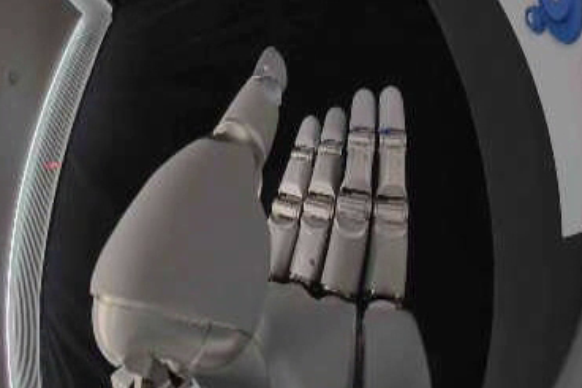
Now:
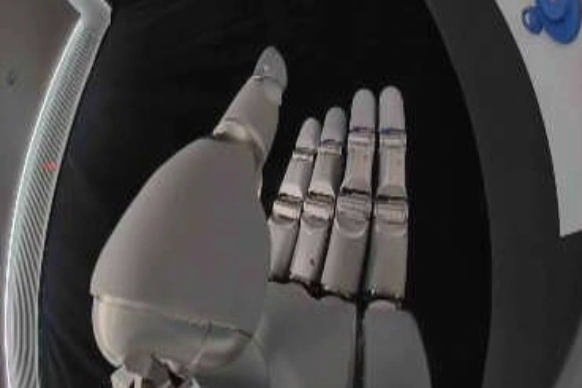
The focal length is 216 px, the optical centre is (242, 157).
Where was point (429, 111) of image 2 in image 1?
[430, 110]
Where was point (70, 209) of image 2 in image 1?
[71, 209]
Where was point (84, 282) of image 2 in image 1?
[84, 282]
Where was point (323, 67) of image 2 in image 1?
[323, 66]
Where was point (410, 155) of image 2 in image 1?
[410, 155]
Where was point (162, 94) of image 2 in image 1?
[162, 93]
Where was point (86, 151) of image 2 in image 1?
[87, 150]
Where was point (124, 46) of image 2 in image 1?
[124, 46]
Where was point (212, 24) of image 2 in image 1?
[212, 23]
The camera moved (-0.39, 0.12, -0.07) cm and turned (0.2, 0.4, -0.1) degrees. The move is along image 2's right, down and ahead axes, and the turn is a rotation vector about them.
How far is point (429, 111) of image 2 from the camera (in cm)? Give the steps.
Match in image 1: (430, 110)
Lens distortion: too large to triangulate
Depth by eye ≈ 44.3 cm
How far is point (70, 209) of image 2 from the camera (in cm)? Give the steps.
Match in image 1: (71, 209)
Lens distortion: too large to triangulate
Depth by eye ≈ 90.2 cm
